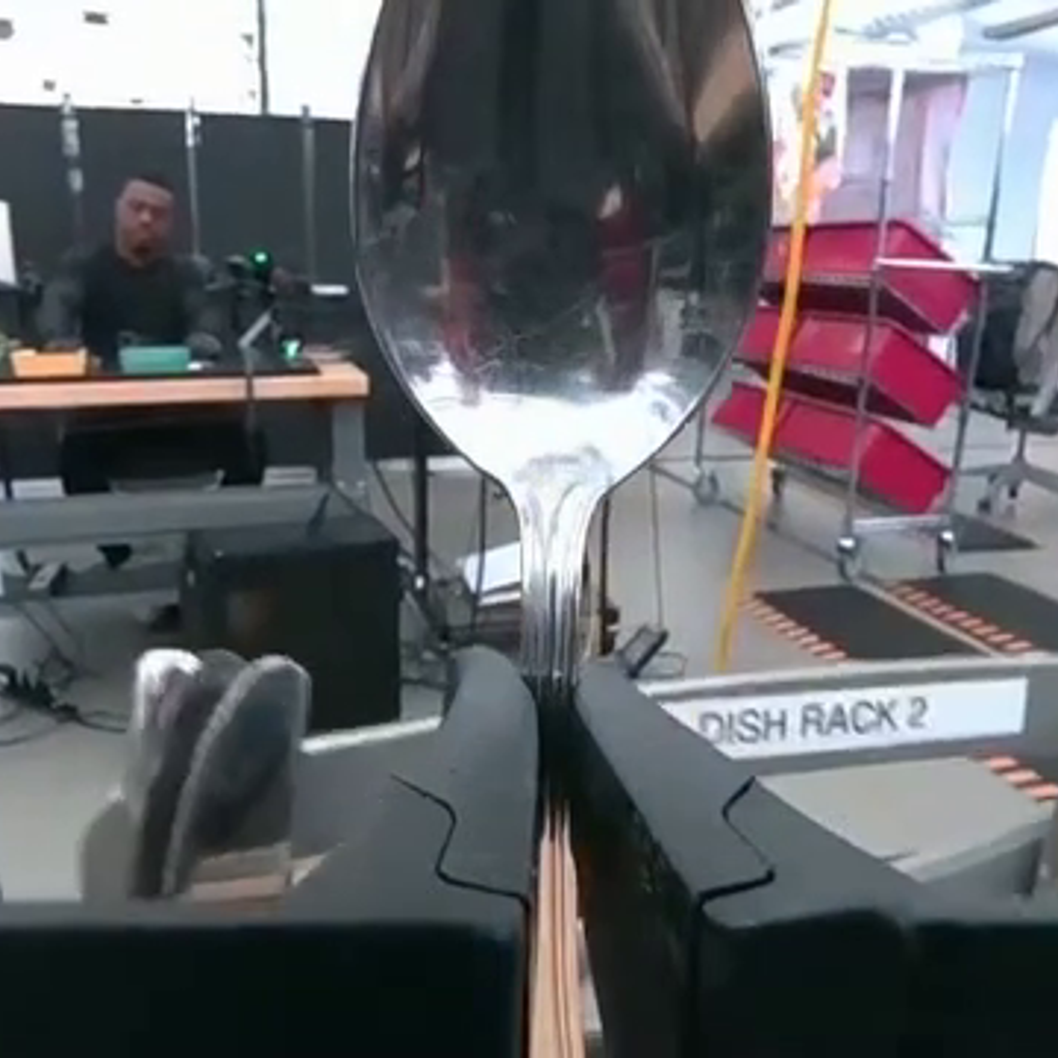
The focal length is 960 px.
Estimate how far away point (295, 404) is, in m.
2.39
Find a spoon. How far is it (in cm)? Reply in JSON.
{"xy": [556, 251], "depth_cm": 10.0}
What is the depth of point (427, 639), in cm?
265.7
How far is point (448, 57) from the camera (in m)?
0.10
